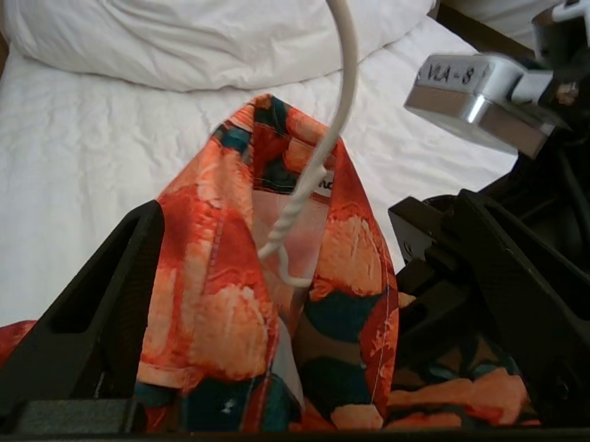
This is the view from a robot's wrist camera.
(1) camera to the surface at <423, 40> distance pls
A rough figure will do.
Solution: Around 103 centimeters.
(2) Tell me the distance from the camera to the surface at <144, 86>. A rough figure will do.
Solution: Approximately 94 centimeters.
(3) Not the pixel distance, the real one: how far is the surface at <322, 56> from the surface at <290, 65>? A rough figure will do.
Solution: Around 8 centimeters.
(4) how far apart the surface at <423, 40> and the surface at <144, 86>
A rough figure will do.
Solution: ~70 centimeters
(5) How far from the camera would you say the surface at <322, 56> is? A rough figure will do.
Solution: Looks like 92 centimeters.
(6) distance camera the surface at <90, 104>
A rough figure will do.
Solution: Close to 89 centimeters.
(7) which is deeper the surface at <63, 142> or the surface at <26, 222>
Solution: The surface at <63, 142>, I'd say.
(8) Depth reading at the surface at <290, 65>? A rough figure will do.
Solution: It's roughly 90 centimeters from the lens.
